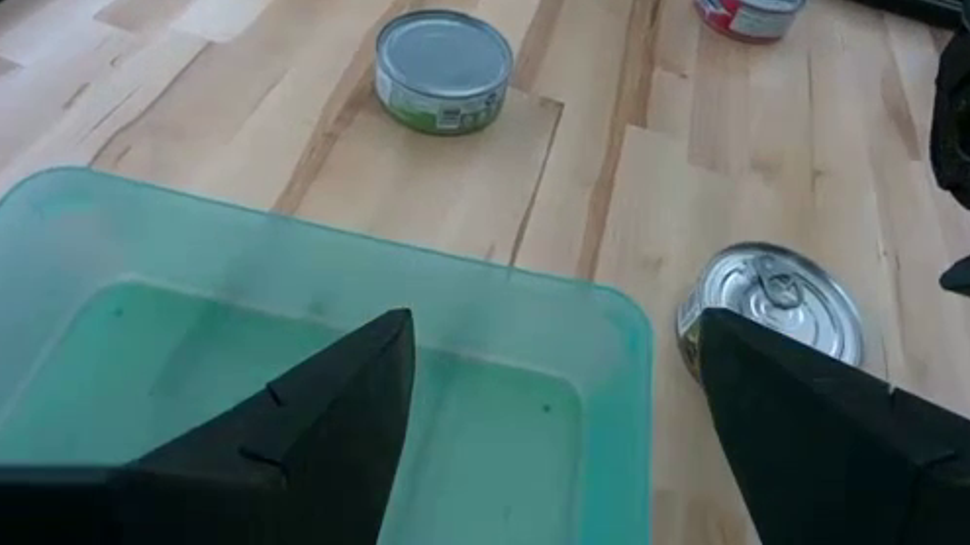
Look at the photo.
Tell me how far into the scene the translucent green bin at 226,334 sits, measured from the camera. Answer in mm.
About 289 mm.
As the gripper's camera sees it, which way, up or down, to aim at the translucent green bin at 226,334?
Down.
What's the horizontal offset of the translucent green bin at 226,334 from the tool tip in this view in mm?
Left: 138 mm.
